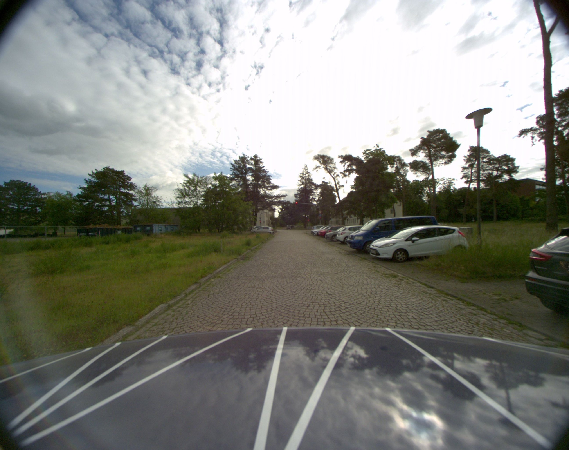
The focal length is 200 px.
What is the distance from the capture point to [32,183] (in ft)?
198

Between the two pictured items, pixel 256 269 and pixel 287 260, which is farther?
pixel 287 260

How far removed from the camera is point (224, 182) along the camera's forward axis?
31.5 meters

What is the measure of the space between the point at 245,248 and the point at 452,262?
10.5 meters

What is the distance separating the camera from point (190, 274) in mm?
6396

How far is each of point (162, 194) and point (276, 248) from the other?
57.7 metres

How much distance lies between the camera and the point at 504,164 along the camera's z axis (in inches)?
1972

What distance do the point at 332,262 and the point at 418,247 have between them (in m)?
3.52

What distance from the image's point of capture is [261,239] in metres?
21.1

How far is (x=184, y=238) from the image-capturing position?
80.2 feet

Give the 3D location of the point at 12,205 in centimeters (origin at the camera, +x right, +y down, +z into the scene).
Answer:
(-7662, -601, 5613)

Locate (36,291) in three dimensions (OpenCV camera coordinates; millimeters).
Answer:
(-6544, 1677, 5259)

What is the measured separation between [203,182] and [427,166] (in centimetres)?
5380

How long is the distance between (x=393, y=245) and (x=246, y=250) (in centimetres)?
821

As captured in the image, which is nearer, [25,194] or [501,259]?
[501,259]

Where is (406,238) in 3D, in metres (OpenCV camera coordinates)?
(5.04, 0.49, 8.35)

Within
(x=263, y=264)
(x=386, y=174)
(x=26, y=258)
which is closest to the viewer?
(x=263, y=264)

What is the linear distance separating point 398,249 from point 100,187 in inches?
2737

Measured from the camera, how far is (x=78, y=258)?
8.95m

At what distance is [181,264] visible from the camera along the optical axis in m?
8.28

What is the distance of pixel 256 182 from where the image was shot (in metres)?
53.8

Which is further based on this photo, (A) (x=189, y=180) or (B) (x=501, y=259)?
(A) (x=189, y=180)

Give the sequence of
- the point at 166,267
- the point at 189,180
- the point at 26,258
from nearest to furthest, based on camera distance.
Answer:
the point at 166,267, the point at 26,258, the point at 189,180
